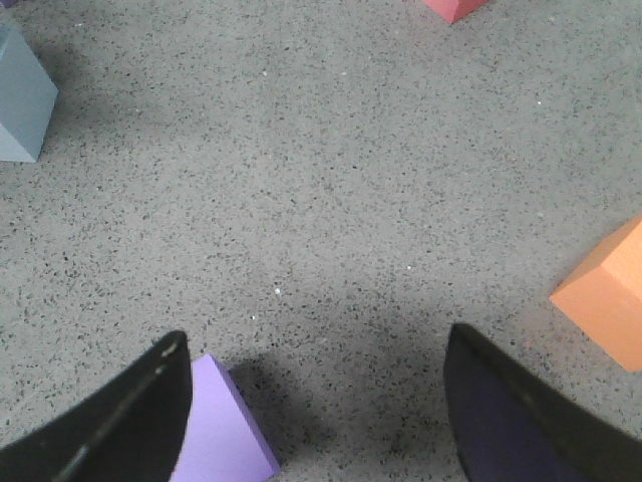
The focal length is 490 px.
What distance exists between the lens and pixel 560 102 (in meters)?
0.369

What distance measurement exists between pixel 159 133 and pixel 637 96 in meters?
0.353

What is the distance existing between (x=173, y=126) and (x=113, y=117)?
0.042 meters

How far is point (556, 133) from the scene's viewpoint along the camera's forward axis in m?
0.358

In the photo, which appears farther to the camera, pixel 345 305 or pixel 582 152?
pixel 582 152

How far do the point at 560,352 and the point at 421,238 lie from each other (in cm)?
10.5

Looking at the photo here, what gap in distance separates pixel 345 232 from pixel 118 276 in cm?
14.3

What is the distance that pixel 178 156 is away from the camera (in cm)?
34.0

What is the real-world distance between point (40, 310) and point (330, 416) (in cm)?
18.0

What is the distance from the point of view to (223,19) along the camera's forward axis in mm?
391

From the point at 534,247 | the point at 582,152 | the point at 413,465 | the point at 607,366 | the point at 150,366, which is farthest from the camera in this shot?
the point at 582,152

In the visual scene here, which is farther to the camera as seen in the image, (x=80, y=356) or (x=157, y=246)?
(x=157, y=246)

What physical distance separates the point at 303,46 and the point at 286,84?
0.128ft

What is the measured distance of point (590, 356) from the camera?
0.964 feet

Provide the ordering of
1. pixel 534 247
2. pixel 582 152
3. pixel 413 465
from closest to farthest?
pixel 413 465
pixel 534 247
pixel 582 152

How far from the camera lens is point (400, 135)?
1.158 ft

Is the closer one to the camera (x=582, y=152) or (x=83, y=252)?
(x=83, y=252)

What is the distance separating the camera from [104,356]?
0.285 meters

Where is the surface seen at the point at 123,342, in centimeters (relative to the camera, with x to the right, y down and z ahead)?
(-11.2, 6.6, 28.8)

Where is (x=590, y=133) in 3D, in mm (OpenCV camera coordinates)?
(196, -69, 359)

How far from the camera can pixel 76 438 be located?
7.1 cm

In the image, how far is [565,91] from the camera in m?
0.373

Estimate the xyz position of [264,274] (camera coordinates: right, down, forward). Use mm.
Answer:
(-33, 28, 308)
